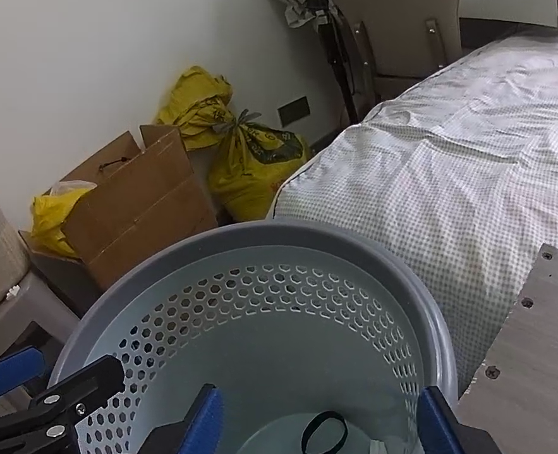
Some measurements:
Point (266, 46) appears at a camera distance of 1.423 m.
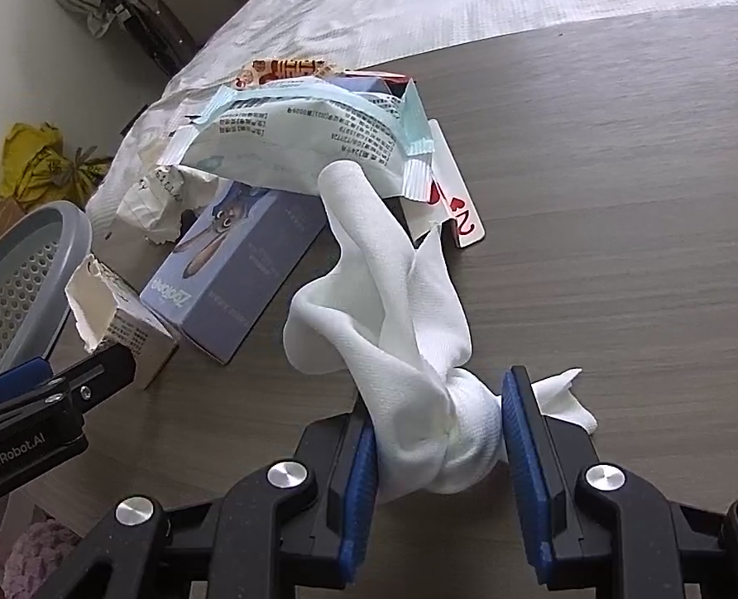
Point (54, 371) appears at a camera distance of 0.284 m.
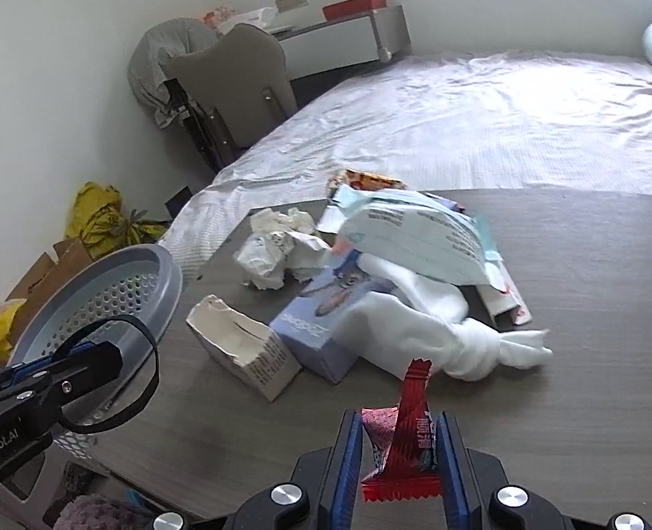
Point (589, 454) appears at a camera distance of 0.129 m.
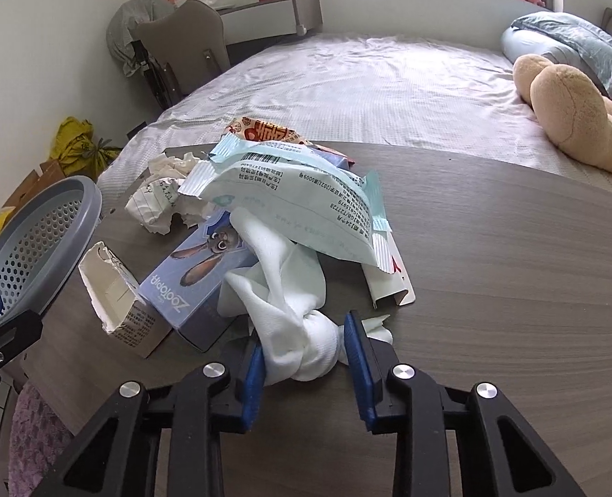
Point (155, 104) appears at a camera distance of 1.445 m.
